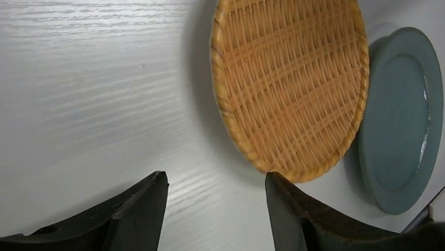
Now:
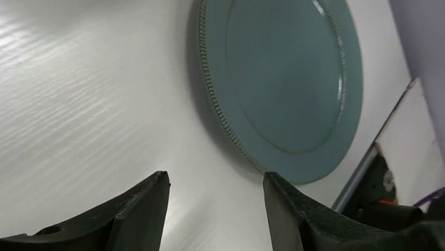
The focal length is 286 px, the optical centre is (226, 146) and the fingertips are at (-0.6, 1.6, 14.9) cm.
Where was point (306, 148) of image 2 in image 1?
[393, 187]
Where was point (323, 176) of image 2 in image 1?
[397, 213]
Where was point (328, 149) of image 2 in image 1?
[406, 194]
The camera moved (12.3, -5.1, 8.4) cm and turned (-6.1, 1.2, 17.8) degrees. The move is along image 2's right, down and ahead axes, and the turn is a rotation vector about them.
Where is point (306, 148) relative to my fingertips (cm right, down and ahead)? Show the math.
Same point in image 1: (393, 187)
Lens distortion: small
With the camera's turn undone = (393, 187) rotated by (6.1, -1.2, -17.8) degrees = (385, 105)
Disparity in x = 385 − 306 = 79 px
Pixels from centre = 385 − 226 = 159 px
Depth = (focal length × move right − pixels from centre × move ahead) / disparity = (286 × 12.3 − 159 × 8.4) / 79 = (3517.8 − 1335.6) / 79 = 2182.2 / 79 = 27.6 cm
Right of the camera = (x − centre x) × depth / focal length = (306 − 226) × 27.6 / 286 = 7.7 cm
Down from the camera = (y − centre y) × depth / focal length = (148 − 146) × 27.6 / 286 = 0.2 cm
From the fingertips = (right, down, depth) − fingertips = (7.7, 0.2, 27.6) − (-0.6, 1.6, 14.9) = (8.3, -1.4, 12.7) cm
Would closing now pinch that exact spot? no
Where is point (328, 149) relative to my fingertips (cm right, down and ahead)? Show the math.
Same point in image 1: (406, 194)
Lens distortion: small
With the camera's turn undone = (406, 194) rotated by (6.1, -1.2, -17.8) degrees = (399, 108)
Disparity in x = 399 − 328 = 71 px
Pixels from centre = 399 − 226 = 173 px
Depth = (focal length × move right − pixels from centre × move ahead) / disparity = (286 × 12.3 − 173 × 8.4) / 71 = (3517.8 − 1453.2) / 71 = 2064.6 / 71 = 29.1 cm
Right of the camera = (x − centre x) × depth / focal length = (328 − 226) × 29.1 / 286 = 10.4 cm
Down from the camera = (y − centre y) × depth / focal length = (149 − 146) × 29.1 / 286 = 0.3 cm
From the fingertips = (right, down, depth) − fingertips = (10.4, 0.3, 29.1) − (-0.6, 1.6, 14.9) = (11.0, -1.3, 14.2) cm
Would closing now pinch that exact spot? no
